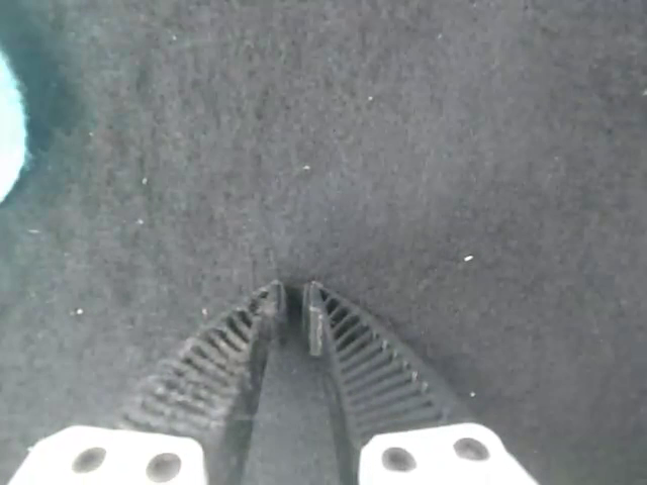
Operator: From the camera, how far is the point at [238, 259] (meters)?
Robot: 0.132 m
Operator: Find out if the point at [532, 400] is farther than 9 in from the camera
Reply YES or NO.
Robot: NO
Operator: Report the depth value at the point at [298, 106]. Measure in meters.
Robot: 0.128 m
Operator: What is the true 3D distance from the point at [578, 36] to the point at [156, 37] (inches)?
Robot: 4.6 in
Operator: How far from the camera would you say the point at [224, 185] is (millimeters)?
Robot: 131 mm
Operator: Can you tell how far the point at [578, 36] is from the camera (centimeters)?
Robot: 12.6 cm
